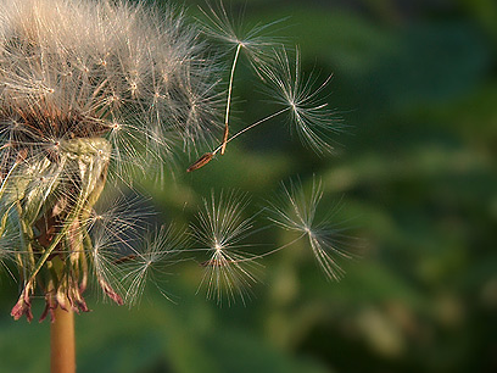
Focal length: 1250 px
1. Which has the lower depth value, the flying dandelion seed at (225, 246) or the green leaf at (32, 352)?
The flying dandelion seed.
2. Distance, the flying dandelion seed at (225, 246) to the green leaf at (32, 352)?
7.6cm.
